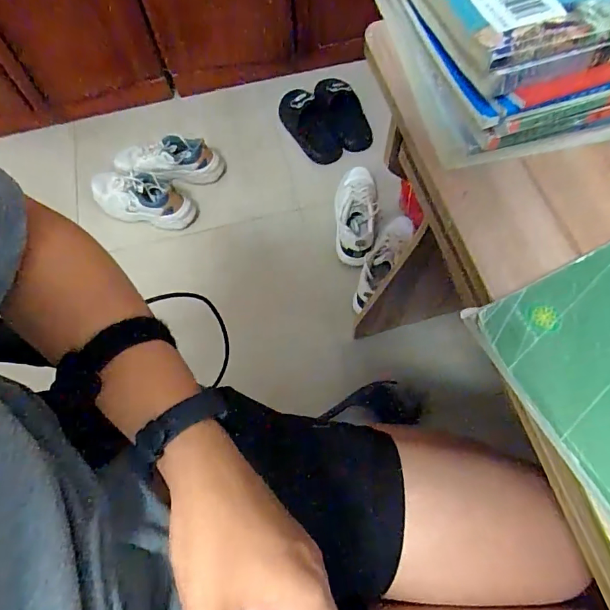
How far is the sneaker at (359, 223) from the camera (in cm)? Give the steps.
Opposite edges: (356, 166), (356, 267)
Actual size across the line of sight ≈ 25.8 cm
Size in the image = 267 - 166 = 101 px
Focal length ≈ 440 px
Distance = focal length * actual size / size in the image = 440 * 25.8 / 101 = 112.4 cm
